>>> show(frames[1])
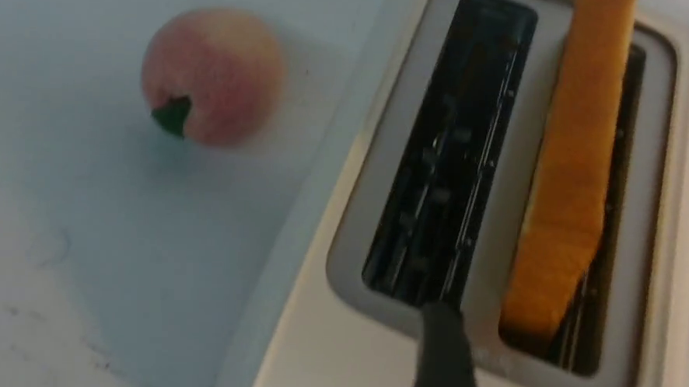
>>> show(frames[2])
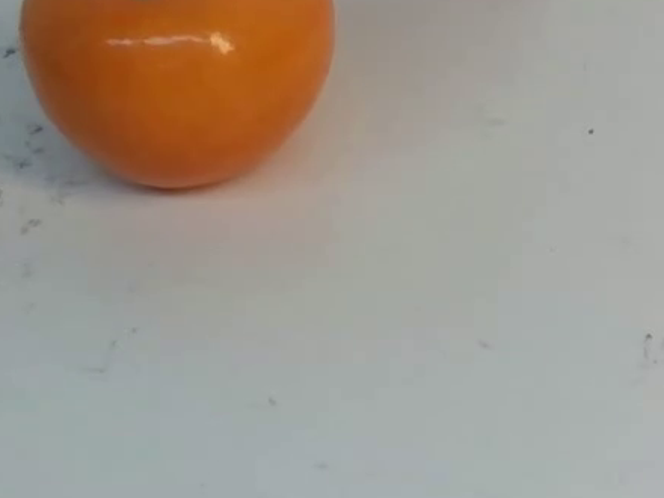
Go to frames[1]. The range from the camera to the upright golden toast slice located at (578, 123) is 19.5 centimeters.
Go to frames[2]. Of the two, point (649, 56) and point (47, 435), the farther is point (649, 56).
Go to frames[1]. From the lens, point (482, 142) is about 24.7 centimeters away.
